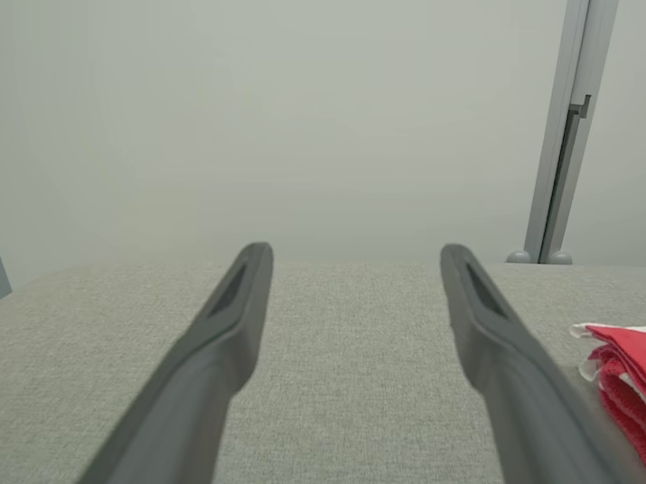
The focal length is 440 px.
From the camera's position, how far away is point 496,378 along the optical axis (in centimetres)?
7.0

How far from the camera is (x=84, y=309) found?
40.9cm

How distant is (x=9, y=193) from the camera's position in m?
0.844

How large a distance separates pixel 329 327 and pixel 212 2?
1.738 feet

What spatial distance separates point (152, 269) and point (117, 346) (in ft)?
0.477

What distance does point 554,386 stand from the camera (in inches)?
2.50

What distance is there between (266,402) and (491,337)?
234 millimetres

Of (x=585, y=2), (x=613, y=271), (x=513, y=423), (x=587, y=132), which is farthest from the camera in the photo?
(x=587, y=132)

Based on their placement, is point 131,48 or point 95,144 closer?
point 131,48

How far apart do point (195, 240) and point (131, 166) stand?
0.537 ft

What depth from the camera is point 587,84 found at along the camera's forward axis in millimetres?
608

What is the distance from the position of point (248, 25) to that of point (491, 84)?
0.368 metres

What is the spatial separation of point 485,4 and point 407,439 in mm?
583

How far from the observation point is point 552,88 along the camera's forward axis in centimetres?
61.7

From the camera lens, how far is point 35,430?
0.917 ft

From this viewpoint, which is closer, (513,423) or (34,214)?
(513,423)

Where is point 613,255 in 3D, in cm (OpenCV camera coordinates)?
(50.6, 2.5, 72.1)

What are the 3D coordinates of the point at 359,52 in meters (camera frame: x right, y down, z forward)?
(0.054, -0.280, 0.639)

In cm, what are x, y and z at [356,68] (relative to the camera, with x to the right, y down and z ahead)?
(5.1, -26.1, 64.9)

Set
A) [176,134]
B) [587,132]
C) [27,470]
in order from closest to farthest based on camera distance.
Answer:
[27,470] → [587,132] → [176,134]

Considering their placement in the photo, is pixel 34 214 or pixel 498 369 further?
pixel 34 214

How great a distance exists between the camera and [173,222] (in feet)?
2.680

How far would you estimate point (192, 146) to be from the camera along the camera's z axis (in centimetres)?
74.6
